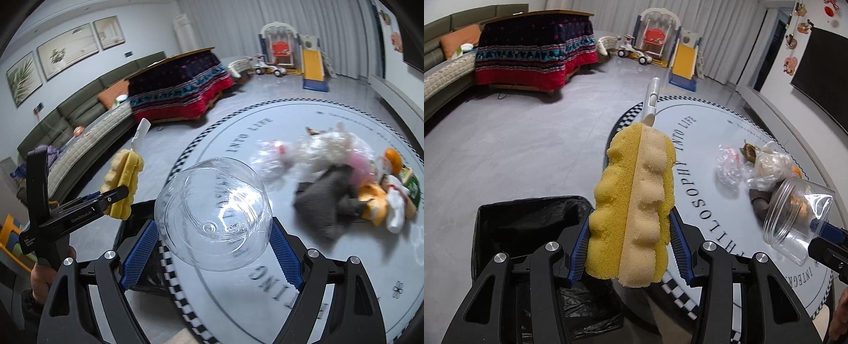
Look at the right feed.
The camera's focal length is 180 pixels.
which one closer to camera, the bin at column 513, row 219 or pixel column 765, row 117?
the bin at column 513, row 219
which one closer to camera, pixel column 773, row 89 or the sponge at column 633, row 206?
the sponge at column 633, row 206
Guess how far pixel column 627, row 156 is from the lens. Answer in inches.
around 4.4 inches
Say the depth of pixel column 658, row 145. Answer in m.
around 0.118 meters
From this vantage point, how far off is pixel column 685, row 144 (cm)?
around 37.9 centimeters
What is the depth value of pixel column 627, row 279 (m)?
around 0.085 meters
